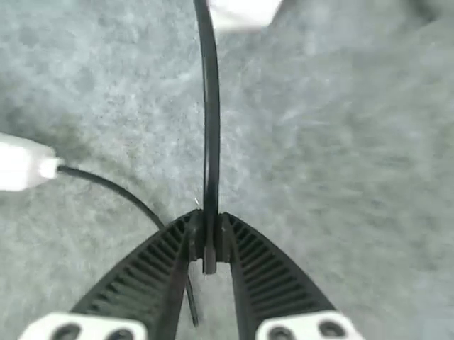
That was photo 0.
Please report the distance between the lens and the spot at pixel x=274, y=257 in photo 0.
Somewhere near 0.103 m.
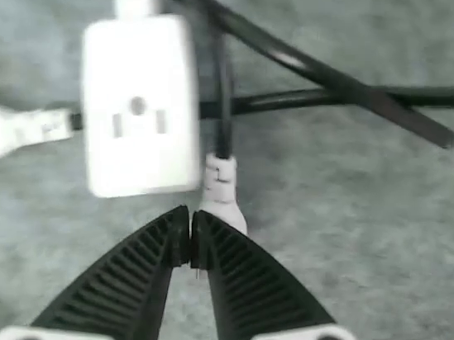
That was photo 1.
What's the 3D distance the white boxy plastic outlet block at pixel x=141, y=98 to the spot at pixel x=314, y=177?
~0.067 m
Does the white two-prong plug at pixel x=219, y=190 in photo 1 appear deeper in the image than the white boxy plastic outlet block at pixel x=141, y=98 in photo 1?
yes
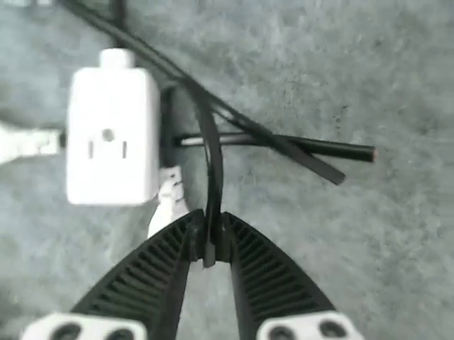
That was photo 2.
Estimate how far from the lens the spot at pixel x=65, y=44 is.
Maybe 0.130 m.
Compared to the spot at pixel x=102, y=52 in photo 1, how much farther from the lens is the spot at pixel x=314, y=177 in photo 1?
Around 0.031 m, I think.
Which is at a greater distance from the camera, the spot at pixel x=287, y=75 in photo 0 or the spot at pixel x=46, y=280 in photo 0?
The spot at pixel x=46, y=280 in photo 0 is the farther one.
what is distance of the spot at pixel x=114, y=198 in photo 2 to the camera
It's 0.121 m away.
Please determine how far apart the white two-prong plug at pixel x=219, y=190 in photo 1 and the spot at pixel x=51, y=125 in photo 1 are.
I get 0.058 m.
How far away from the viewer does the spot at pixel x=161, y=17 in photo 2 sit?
Somewhere near 0.129 m.
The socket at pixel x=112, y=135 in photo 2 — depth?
0.118 m, roughly.
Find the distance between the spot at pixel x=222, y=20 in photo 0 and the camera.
0.142 m or so.
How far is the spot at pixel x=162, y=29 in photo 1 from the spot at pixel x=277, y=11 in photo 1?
About 0.039 m, straight-line.
